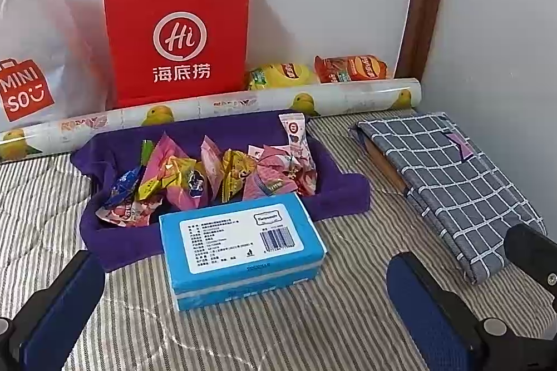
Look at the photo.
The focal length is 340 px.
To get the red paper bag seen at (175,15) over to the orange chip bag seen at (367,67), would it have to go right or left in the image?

right

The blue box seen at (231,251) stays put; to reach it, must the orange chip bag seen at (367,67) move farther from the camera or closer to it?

closer

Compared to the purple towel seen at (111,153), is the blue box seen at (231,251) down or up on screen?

down

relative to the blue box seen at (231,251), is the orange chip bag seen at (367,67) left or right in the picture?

right

